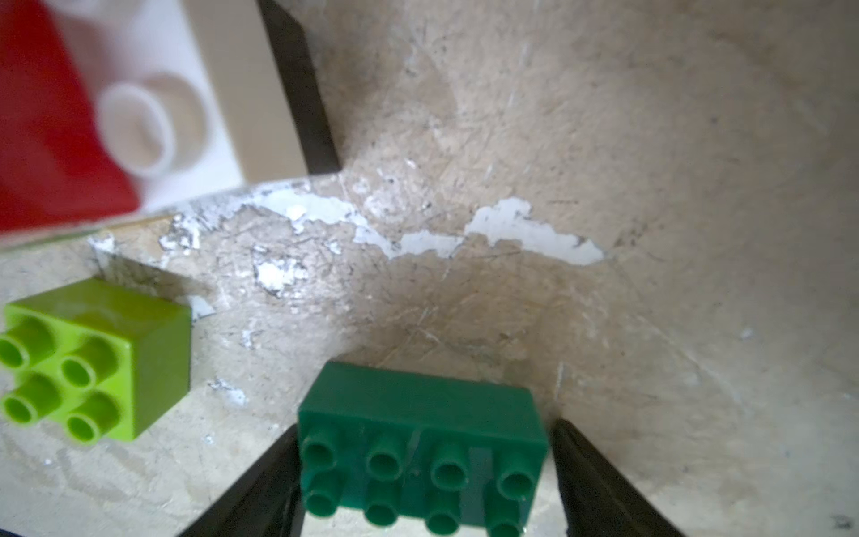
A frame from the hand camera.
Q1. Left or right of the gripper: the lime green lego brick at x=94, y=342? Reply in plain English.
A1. With respect to the fingers, the lime green lego brick at x=94, y=342 is located on the left.

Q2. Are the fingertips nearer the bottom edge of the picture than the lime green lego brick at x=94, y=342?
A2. Yes.

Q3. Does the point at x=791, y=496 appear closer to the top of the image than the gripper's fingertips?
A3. No.

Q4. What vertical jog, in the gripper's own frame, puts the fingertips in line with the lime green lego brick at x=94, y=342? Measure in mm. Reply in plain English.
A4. In the gripper frame, the vertical correction needed to align with the lime green lego brick at x=94, y=342 is 39 mm up.

